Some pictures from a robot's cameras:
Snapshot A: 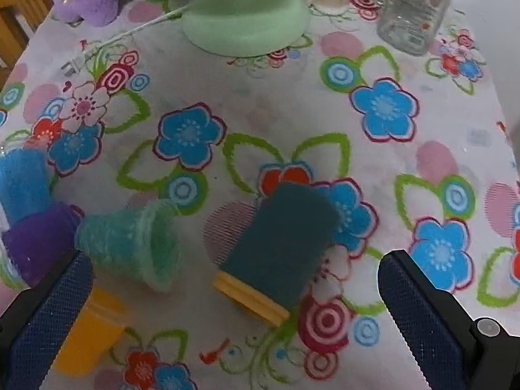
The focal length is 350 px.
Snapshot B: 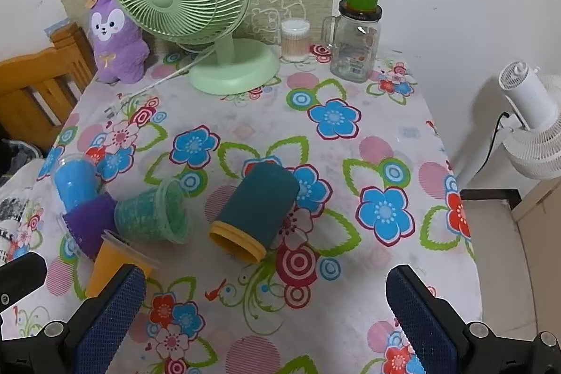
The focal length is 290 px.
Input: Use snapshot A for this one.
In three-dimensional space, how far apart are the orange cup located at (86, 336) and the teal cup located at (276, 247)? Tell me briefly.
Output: I'd say 16.6 cm.
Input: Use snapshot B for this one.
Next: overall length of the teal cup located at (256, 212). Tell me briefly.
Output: Best guess, 11.8 cm.
